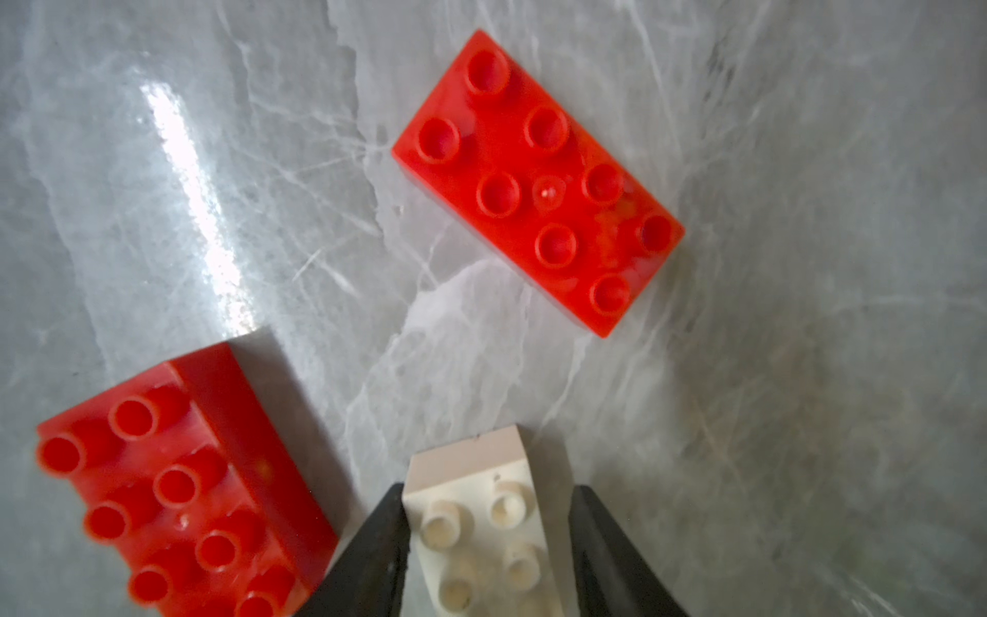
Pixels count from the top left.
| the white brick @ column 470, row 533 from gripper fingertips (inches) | 0.5 |
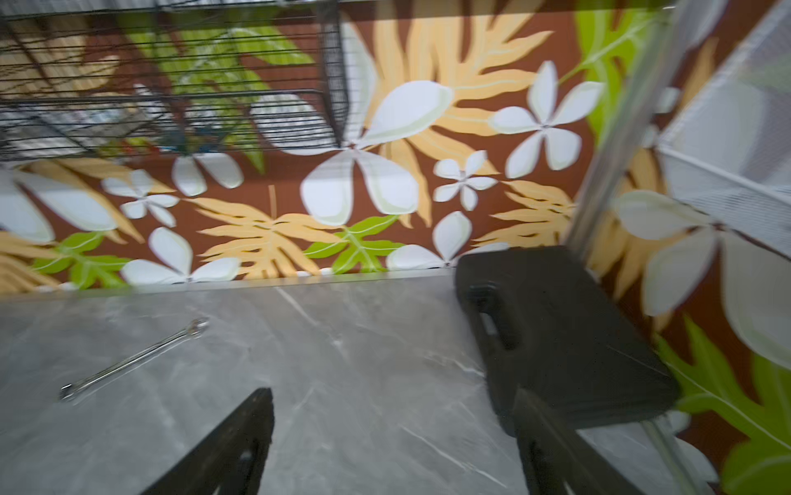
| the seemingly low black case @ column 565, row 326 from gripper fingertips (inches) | 13.1 |
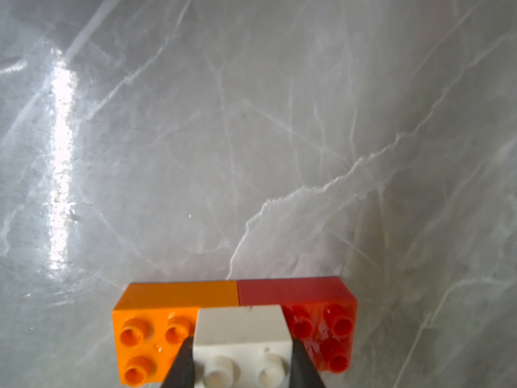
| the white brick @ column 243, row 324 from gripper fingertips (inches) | 0.5 |
